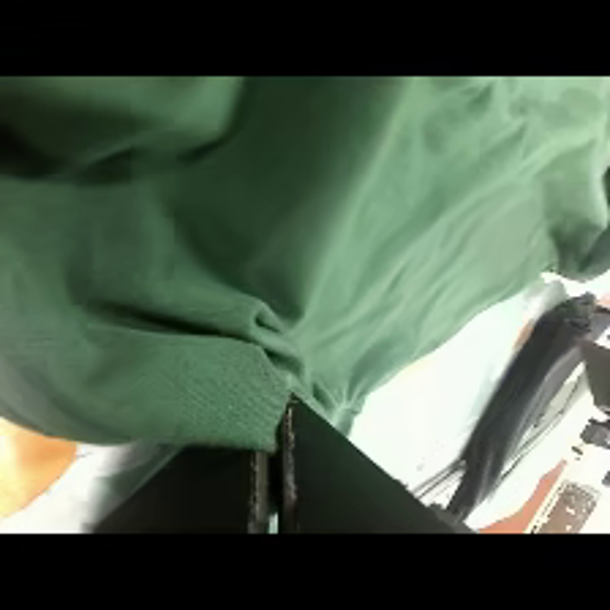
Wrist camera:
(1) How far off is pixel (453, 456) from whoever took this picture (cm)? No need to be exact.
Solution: approx. 80 centimeters
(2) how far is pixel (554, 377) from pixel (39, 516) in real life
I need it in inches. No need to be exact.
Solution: approx. 29 inches
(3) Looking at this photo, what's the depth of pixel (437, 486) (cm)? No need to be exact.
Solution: approx. 79 centimeters
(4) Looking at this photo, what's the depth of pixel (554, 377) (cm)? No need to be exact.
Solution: approx. 82 centimeters
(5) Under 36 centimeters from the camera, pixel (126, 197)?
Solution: yep
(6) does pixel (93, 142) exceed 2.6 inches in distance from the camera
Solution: yep
